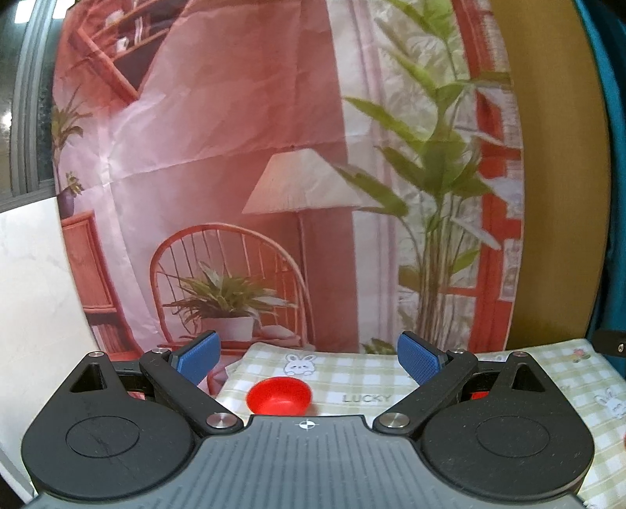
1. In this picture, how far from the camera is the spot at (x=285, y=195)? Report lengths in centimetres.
55.0
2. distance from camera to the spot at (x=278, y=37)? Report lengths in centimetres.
43.5
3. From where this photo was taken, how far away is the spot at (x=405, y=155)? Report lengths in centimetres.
48.9
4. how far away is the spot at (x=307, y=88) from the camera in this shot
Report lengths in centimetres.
46.8
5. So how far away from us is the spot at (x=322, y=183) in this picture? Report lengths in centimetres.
53.2
